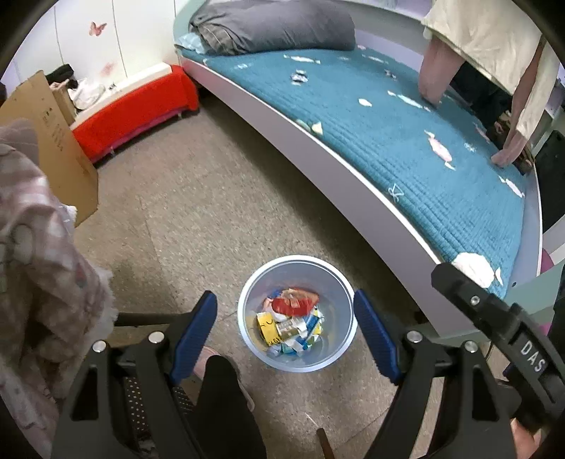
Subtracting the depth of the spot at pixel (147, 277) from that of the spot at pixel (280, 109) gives -18 centimetres.
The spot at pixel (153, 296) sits 66 centimetres from the camera.
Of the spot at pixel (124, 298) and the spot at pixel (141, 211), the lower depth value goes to the spot at pixel (124, 298).
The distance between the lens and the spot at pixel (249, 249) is 77 centimetres.
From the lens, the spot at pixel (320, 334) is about 59 centimetres away.
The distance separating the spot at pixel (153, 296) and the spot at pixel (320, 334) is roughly 59 centimetres.
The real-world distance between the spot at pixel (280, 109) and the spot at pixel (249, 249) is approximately 48 centimetres.
